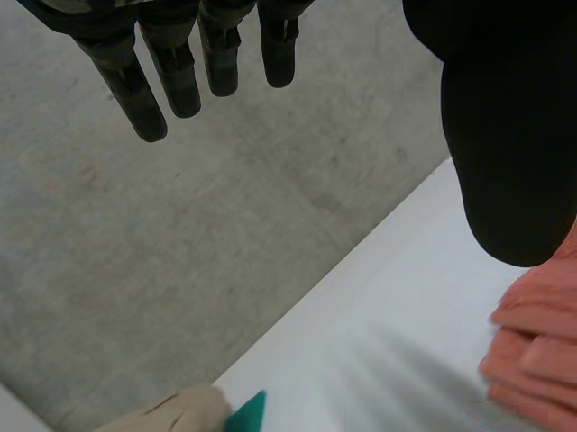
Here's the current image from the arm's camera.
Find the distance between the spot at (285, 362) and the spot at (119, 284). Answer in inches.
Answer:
Around 13 inches.
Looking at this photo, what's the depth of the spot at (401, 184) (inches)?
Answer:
Around 28 inches.
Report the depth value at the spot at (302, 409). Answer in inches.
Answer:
Around 14 inches.
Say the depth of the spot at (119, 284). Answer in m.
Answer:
Around 0.60 meters.
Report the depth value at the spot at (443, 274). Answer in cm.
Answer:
Around 37 centimeters.
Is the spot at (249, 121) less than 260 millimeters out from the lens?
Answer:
No.
